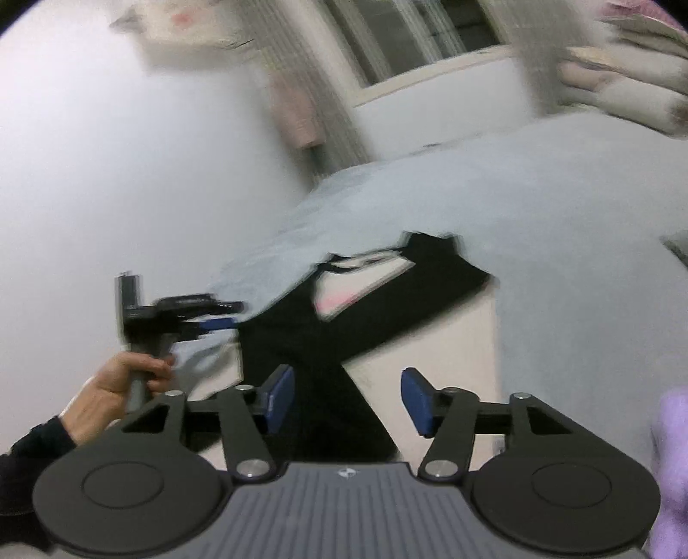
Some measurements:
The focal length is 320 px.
Operator: How far away does point (207, 254) sit from the point where this was shot?
Robot: Around 158 centimetres.
Operator: is point (492, 136) behind point (162, 99) depth-wise
(Y/N)
Robot: N.
Operator: camera to point (440, 248) distance pls
Robot: Around 43 centimetres.
